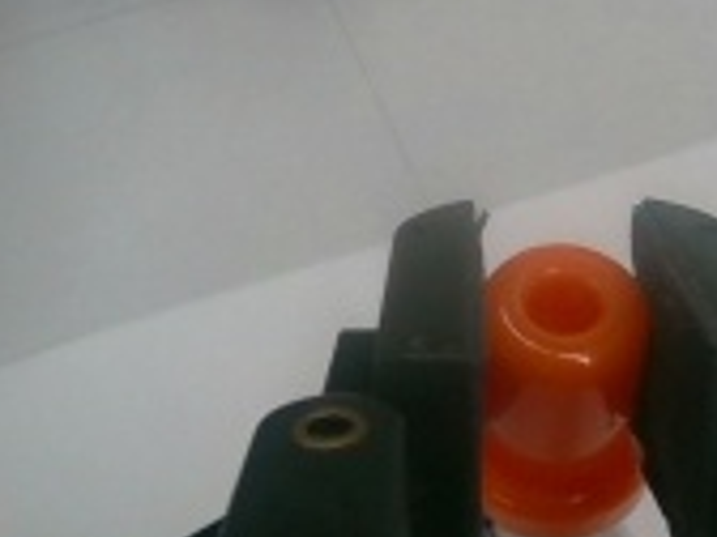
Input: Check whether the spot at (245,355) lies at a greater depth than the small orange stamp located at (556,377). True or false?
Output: true
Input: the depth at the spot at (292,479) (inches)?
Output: It's about 2.5in away.
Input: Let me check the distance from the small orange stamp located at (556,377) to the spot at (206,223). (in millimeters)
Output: I'd say 108mm.
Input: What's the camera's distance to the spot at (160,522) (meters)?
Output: Maybe 0.142m.
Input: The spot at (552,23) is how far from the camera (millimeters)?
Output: It's about 194mm away.
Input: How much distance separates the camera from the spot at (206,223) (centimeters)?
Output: It's 17.7cm away.
